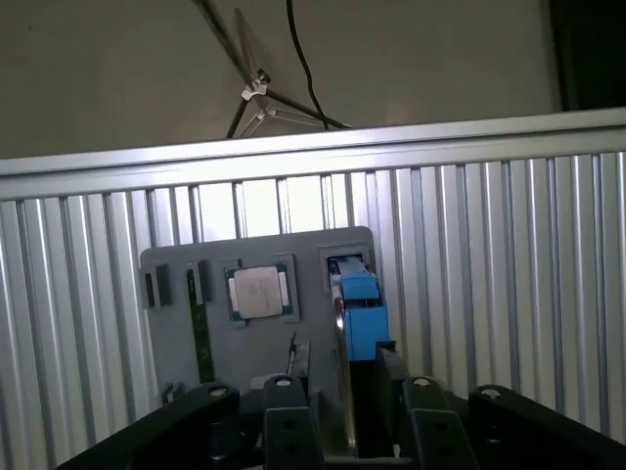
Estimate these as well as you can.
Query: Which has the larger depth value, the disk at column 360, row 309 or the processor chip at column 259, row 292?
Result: processor chip
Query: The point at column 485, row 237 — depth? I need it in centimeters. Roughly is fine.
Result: 34
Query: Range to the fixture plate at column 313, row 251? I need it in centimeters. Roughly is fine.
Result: 33
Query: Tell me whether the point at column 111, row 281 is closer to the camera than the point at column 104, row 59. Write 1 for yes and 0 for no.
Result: 1
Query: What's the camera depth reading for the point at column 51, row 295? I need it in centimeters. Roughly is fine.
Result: 35
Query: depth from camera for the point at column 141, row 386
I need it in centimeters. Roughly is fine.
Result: 35
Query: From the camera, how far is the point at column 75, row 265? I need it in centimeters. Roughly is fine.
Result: 35
